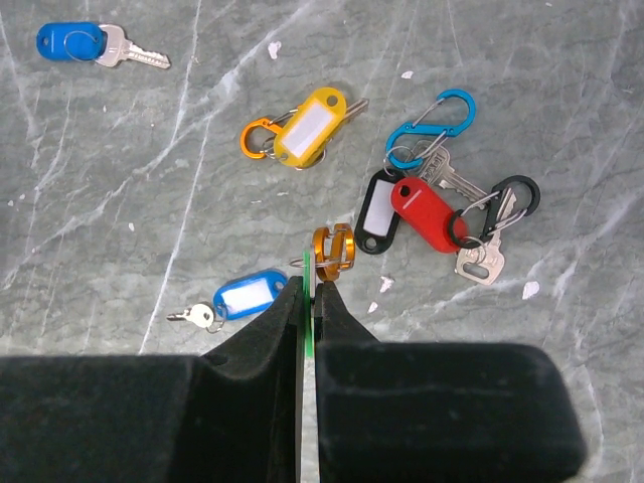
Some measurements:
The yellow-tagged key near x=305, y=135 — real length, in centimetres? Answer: 4.9 cm
